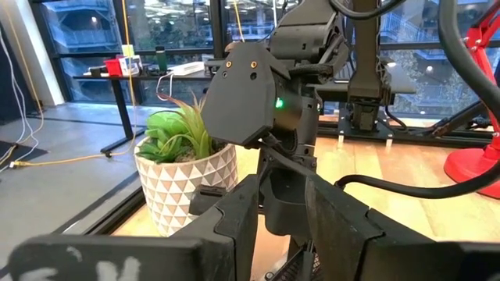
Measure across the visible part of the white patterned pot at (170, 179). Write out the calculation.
Physical size ≈ 12.6 cm
Opposite edges: (143, 190), (236, 166)
Apparent size = √((236 − 143)² + (190 − 166)²) = 96 px
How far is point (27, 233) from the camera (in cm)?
154.4
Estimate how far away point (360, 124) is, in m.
0.61
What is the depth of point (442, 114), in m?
2.93
